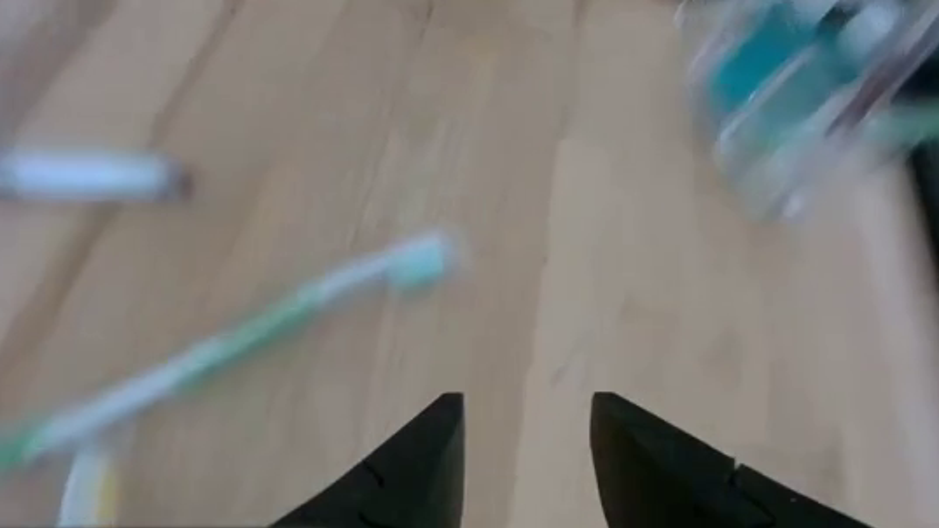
1. Which horizontal direction in the frame leads the cup at (819, 70) to the green toothbrush at (224, 350)?
left
2. The cup at (819, 70) is fixed. To meet it, should the green toothbrush at (224, 350) go farther from the camera or closer to the camera? Reply with one of those two words.
farther
3. Down or up: in the picture, where is the cup at (819, 70) compared with the green toothbrush at (224, 350)?
up
